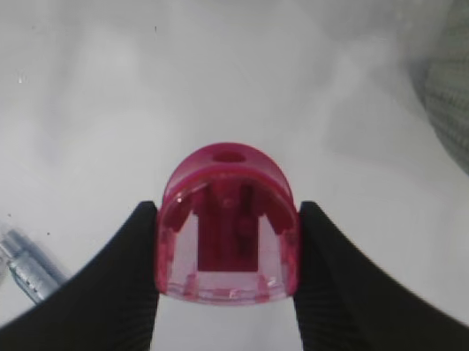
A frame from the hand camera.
Planning a pinch grasp on the pink translucent pencil sharpener: how wide is it, in millimetres? Return JSON.
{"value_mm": 34}
Guess how far the pink translucent pencil sharpener is from the lens. (Unit: millimetres) Return JSON.
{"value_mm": 107}
